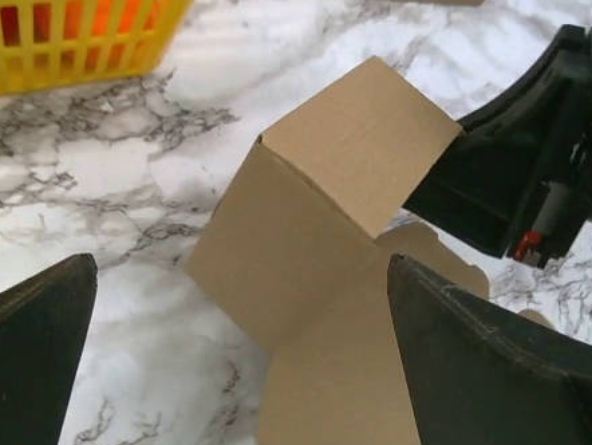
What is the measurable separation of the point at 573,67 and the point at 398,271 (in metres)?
0.13

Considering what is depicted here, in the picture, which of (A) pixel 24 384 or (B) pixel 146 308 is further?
(B) pixel 146 308

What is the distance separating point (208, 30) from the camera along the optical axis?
387mm

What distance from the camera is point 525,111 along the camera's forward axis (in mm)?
228

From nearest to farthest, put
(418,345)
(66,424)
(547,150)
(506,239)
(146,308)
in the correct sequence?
(418,345)
(547,150)
(506,239)
(66,424)
(146,308)

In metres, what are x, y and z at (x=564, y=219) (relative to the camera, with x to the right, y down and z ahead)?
(0.117, -0.002, 0.235)

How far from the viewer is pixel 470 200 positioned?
0.27 metres

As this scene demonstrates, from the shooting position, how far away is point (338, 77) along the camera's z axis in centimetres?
42.0

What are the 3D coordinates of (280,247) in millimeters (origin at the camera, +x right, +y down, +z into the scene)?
(-7, 10, 220)

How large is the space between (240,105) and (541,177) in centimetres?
21.8

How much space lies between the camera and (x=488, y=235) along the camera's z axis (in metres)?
0.27

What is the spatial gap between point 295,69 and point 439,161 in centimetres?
18.5

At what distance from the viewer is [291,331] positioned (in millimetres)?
248

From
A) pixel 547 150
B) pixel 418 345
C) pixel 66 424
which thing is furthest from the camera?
pixel 66 424

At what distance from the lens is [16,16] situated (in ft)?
0.81

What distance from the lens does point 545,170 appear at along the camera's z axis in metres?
0.23

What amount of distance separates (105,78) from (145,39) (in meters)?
0.05

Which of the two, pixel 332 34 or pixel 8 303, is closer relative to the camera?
pixel 8 303

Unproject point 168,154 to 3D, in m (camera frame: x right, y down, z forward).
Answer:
(-0.087, -0.046, 0.350)

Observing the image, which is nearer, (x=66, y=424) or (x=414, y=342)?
(x=414, y=342)

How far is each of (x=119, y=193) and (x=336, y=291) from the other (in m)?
0.18

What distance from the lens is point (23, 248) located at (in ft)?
0.99

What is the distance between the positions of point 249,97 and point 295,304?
0.661 ft
